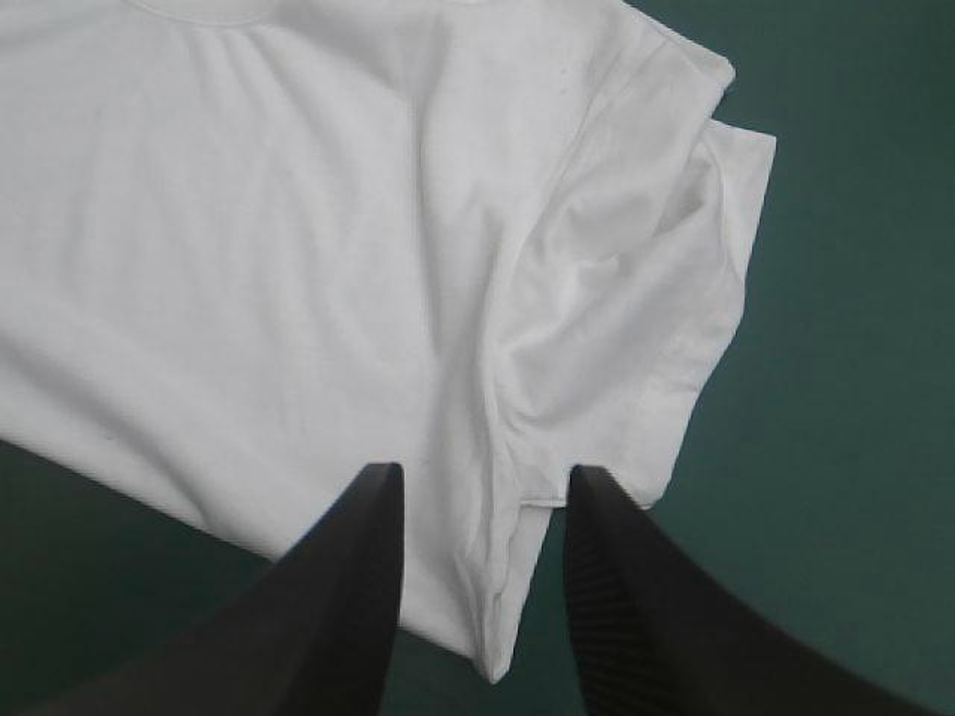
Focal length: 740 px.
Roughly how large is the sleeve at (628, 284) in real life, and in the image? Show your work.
True size ~ 23.1 cm
Edges: (532, 503), (727, 63)
Size in pixels = sqrt((727 - 532)**2 + (503 - 63)**2) = 481 px
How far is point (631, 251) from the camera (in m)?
0.332
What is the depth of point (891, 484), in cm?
30.7
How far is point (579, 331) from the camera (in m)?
0.318
